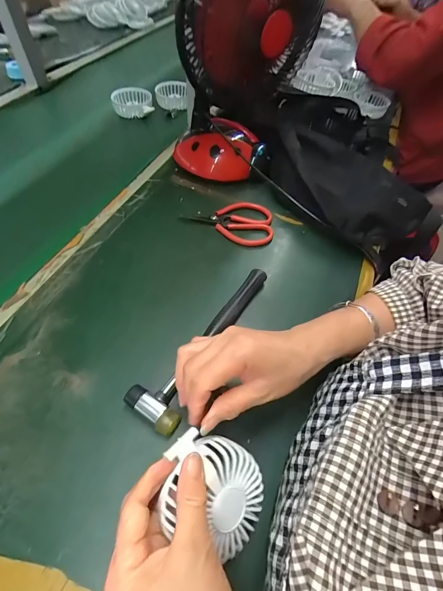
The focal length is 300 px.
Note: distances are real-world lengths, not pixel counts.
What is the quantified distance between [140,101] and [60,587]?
74.7 centimetres

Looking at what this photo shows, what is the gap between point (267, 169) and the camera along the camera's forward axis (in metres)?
0.51

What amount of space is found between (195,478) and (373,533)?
0.379ft

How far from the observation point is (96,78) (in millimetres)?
728

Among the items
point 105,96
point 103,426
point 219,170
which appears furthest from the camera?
point 105,96

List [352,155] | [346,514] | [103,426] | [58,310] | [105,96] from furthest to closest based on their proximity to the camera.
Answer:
[105,96], [352,155], [58,310], [103,426], [346,514]

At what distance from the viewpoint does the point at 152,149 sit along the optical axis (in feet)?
2.54

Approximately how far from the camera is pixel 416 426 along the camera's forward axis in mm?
203

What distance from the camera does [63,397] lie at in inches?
12.73

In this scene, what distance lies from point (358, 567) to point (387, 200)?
453 millimetres

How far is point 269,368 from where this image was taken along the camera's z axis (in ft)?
0.80

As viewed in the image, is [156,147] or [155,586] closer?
[155,586]

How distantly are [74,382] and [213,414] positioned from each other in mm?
177

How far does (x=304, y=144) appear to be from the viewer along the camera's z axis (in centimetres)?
48.5

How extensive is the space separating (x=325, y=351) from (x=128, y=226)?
13.74 inches

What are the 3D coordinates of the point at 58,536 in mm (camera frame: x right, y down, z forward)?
(-141, 208, 260)

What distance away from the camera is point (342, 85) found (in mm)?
635

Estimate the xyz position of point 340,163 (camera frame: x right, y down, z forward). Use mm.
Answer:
(181, -201, 459)

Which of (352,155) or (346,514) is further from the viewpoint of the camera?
(352,155)

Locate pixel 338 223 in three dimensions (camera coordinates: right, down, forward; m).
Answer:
(0.176, -0.109, 0.453)

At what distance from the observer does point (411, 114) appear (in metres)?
0.62

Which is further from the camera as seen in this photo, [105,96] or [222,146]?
[105,96]

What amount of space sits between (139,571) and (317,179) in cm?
47.8
